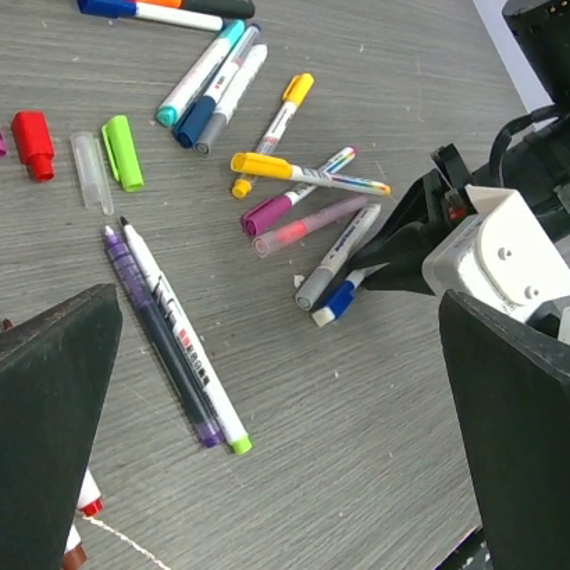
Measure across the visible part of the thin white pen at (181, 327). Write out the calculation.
Physical span ≈ 13.3 cm
Opposite edges: (126, 218), (245, 453)
Span in the image = √((245 − 126)² + (453 − 218)²) = 263 px
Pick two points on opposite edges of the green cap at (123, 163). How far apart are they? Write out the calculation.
Physical span ≈ 4.2 cm
Opposite edges: (112, 118), (131, 191)
Span in the image = √((131 − 112)² + (191 − 118)²) = 75 px
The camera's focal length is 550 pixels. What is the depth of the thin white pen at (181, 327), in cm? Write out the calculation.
Distance = focal length × physical span / span in the image = 550 × 13.3 / 263 = 27.8 cm
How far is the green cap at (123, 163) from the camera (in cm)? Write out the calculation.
Distance = focal length × physical span / span in the image = 550 × 4.2 / 75 = 30.8 cm
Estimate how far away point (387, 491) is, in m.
0.33
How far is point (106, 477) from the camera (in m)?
0.23
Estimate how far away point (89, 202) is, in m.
0.27
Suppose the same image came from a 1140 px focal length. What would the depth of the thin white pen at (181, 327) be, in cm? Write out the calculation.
Distance = focal length × physical span / span in the image = 1140 × 13.3 / 263 = 57.7 cm
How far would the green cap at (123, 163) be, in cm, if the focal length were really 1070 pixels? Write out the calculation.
Distance = focal length × physical span / span in the image = 1070 × 4.2 / 75 = 59.9 cm
